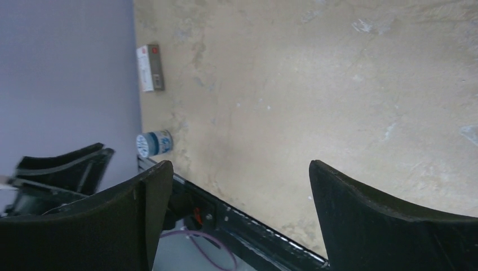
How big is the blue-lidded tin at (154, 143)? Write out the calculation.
Real size ≈ 9.0 cm
Endpoints: (137, 147), (172, 139)
Size in pixels = √((172 - 137)² + (147 - 139)²) = 36 px
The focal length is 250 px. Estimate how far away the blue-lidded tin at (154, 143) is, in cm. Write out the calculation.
Depth = focal length · real size / size in pixels = 250 · 9.0 / 36 = 62.5 cm
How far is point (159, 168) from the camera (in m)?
0.13
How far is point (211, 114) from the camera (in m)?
0.53
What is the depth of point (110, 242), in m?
0.08
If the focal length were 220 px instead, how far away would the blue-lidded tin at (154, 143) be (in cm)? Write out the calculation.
Depth = focal length · real size / size in pixels = 220 · 9.0 / 36 = 55.0 cm
